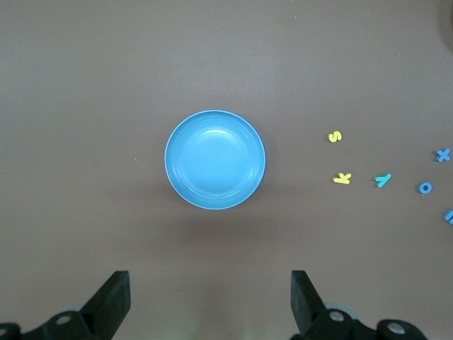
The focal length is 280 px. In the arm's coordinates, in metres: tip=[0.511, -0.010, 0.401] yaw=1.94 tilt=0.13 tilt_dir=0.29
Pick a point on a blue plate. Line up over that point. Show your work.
Blue plate: pixel (214, 151)
Going straight down, the gripper lands at: (225, 162)
Error right in the picture ≈ -0.021 m
Error up in the picture ≈ 0.021 m
Picture right, in the arm's axes = (cos(yaw), sin(yaw)) = (cos(1.94), sin(1.94)) = (-0.361, 0.933)
Picture up, in the arm's axes = (-sin(yaw), cos(yaw)) = (-0.933, -0.361)
Move = error right × picture right + error up × picture up = -0.021 × (-0.361, 0.933) + 0.021 × (-0.933, -0.361) = (-0.012, -0.027) m
New position = tip + move = (0.511, -0.010) + (-0.012, -0.027) = (0.499, -0.037) m
Length of the move = √((-0.012)² + (-0.027)²) = 0.030 m
Lined up before moving (within 0.02 m)? 0.030 ≥ 0.02, so no
